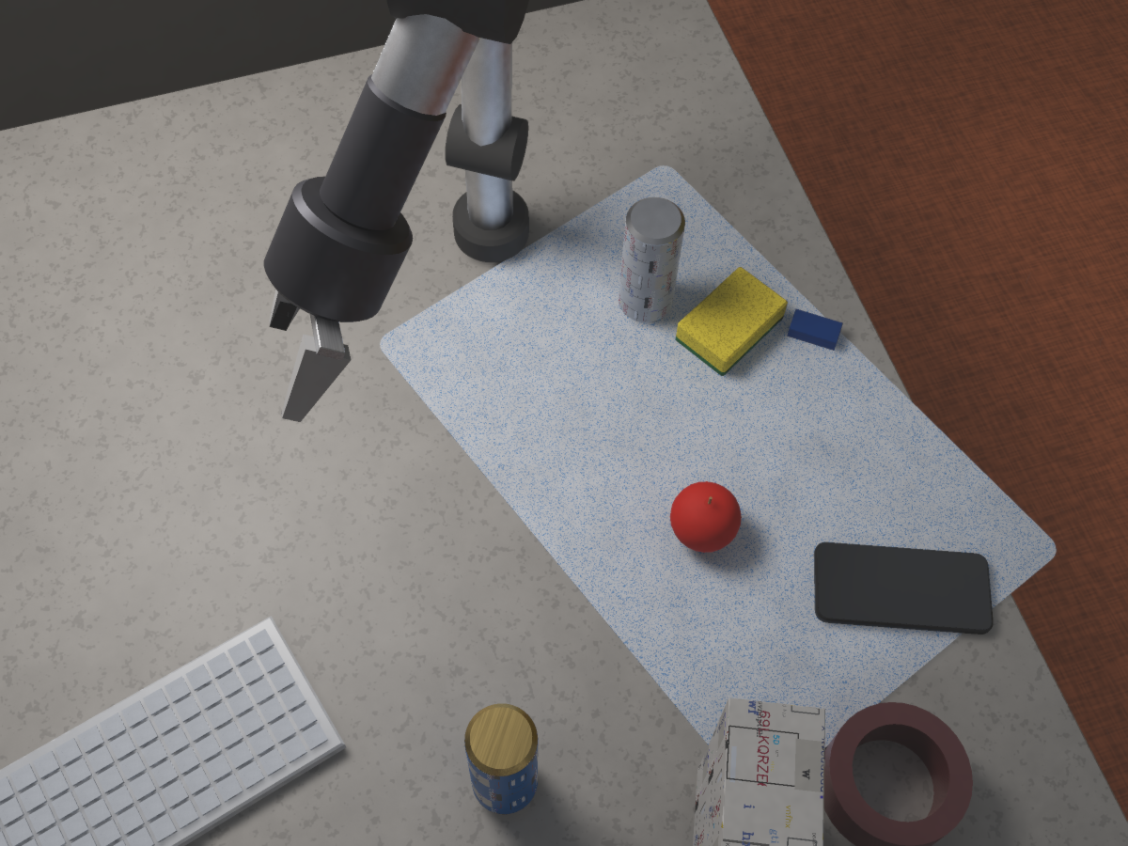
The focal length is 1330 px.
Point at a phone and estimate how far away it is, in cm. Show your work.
Pixel: (902, 587)
Opposite edges: (814, 581), (990, 594)
Span in the image = √((990 - 814)² + (594 - 581)²) = 176 px
True span ≈ 15.2 cm
Distance from the camera = focal length × true span / span in the image = 1330 × 15.2 / 176 = 114.9 cm
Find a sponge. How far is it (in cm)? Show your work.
Pixel: (730, 321)
Opposite edges: (694, 355), (766, 286)
Span in the image = √((766 - 694)² + (355 - 286)²) = 100 px
True span ≈ 9.8 cm
Distance from the camera = focal length × true span / span in the image = 1330 × 9.8 / 100 = 130.3 cm
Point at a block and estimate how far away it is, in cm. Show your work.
Pixel: (815, 329)
Opposite edges: (792, 322), (837, 336)
Span in the image = √((837 - 792)² + (336 - 322)²) = 47 px
True span ≈ 4.5 cm
Distance from the camera = focal length × true span / span in the image = 1330 × 4.5 / 47 = 127.3 cm
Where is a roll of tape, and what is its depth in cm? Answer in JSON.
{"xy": [924, 744], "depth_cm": 106.7}
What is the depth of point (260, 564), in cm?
116.3
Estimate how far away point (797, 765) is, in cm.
88.5
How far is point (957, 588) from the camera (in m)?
1.154
